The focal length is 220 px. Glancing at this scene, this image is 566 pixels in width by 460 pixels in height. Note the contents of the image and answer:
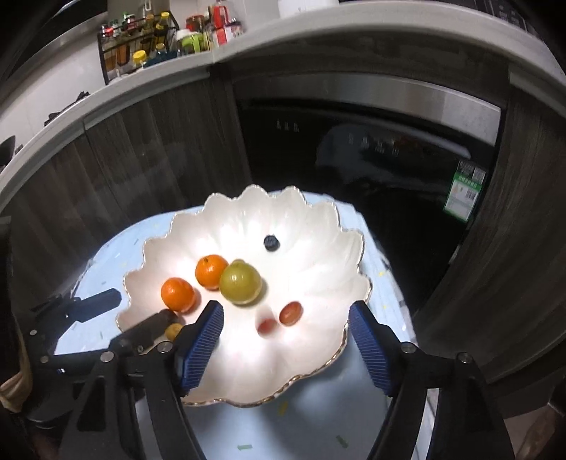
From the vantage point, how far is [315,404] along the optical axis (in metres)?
0.159

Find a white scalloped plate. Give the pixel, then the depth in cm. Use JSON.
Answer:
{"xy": [311, 255], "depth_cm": 26.6}

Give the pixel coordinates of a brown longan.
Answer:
(173, 331)

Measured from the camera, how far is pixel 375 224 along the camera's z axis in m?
0.395

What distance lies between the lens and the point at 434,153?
0.223 m

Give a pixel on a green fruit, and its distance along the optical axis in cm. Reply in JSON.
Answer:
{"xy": [241, 283], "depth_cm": 22.2}

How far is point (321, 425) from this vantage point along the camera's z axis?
143mm

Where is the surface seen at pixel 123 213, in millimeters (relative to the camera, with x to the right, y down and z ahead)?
(-434, -85, 470)

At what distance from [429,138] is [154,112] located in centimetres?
57.6

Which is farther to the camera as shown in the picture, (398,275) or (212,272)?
(398,275)

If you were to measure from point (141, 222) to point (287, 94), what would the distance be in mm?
423

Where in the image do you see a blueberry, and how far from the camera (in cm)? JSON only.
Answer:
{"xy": [271, 242], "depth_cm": 29.3}

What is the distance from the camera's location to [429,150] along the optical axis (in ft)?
0.748

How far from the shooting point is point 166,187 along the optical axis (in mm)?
526

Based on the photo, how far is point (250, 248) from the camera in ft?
1.012

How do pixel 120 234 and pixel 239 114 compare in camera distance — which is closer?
pixel 120 234

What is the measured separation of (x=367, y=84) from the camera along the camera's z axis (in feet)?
0.760

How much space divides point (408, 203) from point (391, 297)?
171 millimetres

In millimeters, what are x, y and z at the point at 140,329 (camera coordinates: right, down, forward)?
(-98, 58, 117)

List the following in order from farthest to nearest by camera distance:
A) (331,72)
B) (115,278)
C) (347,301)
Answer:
(115,278), (331,72), (347,301)

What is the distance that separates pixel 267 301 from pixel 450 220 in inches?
11.28
